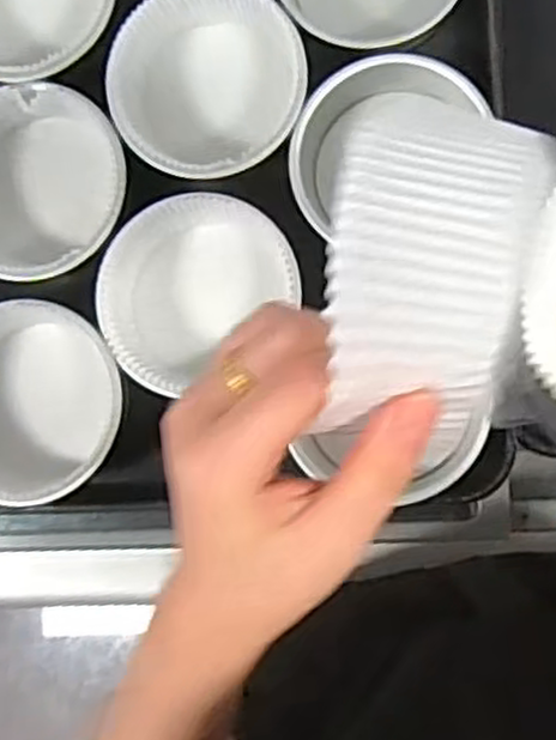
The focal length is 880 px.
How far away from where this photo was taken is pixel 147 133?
2.108 feet

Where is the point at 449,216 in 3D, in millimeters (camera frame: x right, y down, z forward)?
(50, -45, 250)

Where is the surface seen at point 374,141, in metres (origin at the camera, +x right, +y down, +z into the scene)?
(0.030, -0.070, 0.266)

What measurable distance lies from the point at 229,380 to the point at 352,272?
5.0 cm

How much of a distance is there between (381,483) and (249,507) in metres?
0.038

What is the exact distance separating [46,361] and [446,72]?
0.343 meters

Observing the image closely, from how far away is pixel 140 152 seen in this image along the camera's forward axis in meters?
0.606

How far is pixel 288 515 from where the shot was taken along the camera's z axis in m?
0.260

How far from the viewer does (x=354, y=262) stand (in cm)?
24.0

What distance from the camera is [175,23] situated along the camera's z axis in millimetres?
616

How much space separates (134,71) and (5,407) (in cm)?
25.6

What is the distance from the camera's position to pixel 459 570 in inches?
19.67

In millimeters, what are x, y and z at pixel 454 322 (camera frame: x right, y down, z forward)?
(49, -13, 241)

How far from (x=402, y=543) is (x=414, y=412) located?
38.5 cm

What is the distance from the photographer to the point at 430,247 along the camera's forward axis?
24.6cm

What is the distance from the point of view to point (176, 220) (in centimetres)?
62.9

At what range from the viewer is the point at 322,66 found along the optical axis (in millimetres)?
589
